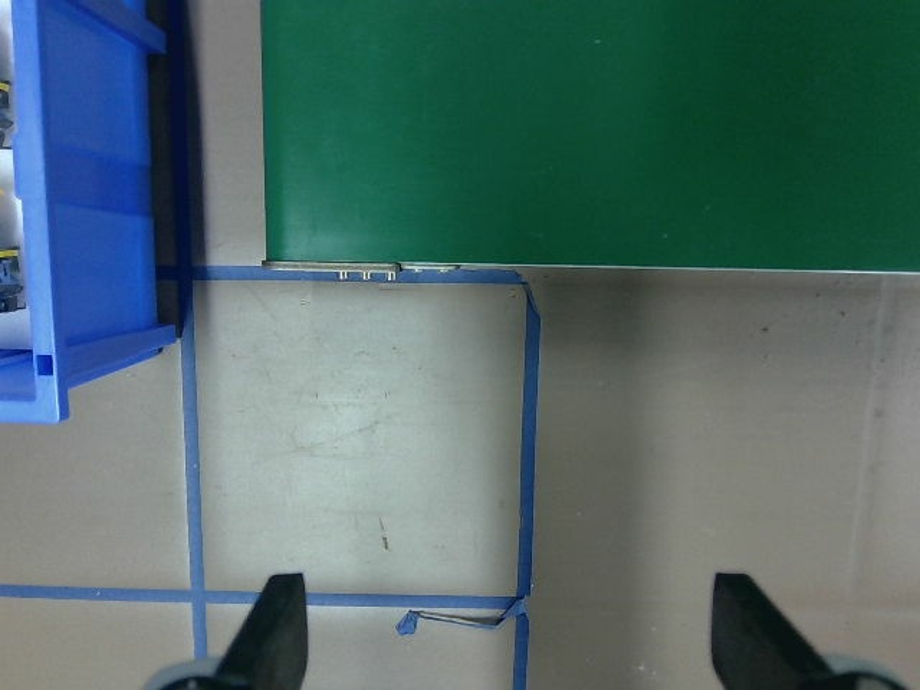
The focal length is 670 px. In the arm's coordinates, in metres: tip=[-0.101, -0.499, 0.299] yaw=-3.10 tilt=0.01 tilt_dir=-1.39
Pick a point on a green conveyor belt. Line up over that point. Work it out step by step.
Green conveyor belt: pixel (591, 130)
Spot straight below the gripper: (485, 385)
Offset right in the image ≈ 0.062 m
Offset up in the image ≈ 0.156 m
Image right, in the arm's axes = (cos(yaw), sin(yaw)) = (cos(-3.10), sin(-3.10)) = (-0.999, -0.042)
Image up, in the arm's axes = (-sin(yaw), cos(yaw)) = (0.042, -0.999)
Move = offset right × image right + offset up × image up = 0.062 × (-0.999, -0.042) + 0.156 × (0.042, -0.999) = (-0.055, -0.158) m
New position = tip + move = (-0.101, -0.499) + (-0.055, -0.158) = (-0.156, -0.657) m
Distance to move = √((-0.055)² + (-0.158)²) = 0.167 m
Already lined up (within 0.02 m)? 0.167 ≥ 0.02, so no
